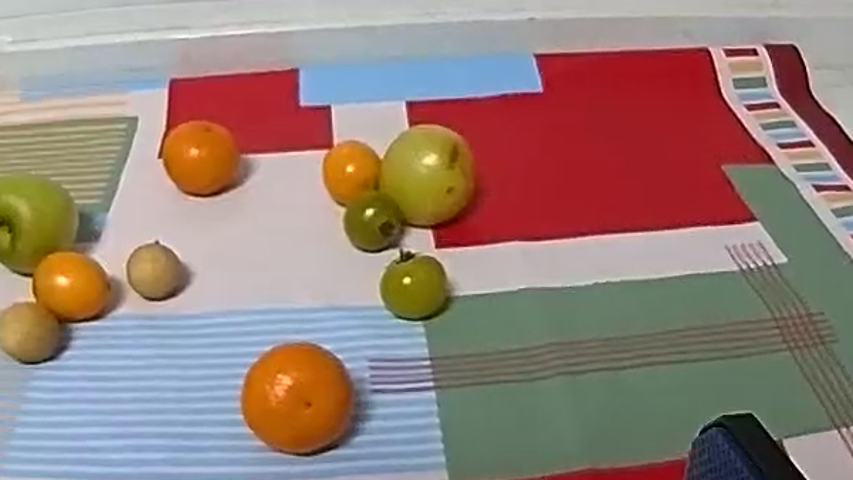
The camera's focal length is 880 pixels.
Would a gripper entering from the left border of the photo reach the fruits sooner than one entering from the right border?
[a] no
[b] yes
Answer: [b] yes
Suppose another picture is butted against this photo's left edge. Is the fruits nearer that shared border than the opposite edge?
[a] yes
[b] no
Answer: [a] yes
